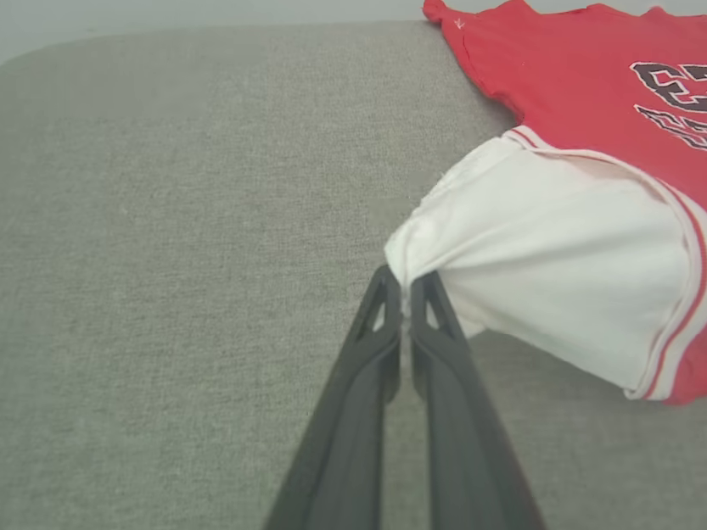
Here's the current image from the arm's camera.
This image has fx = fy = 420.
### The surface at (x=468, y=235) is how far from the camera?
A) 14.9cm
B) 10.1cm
B)

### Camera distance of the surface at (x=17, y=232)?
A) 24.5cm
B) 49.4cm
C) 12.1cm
A)

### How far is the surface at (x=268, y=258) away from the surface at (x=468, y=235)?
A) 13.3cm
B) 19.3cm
A)

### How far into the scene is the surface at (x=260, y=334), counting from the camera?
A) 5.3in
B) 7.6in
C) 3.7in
B)

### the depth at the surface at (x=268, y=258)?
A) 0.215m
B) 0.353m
A)

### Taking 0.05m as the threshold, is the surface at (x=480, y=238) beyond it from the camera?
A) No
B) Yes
B)

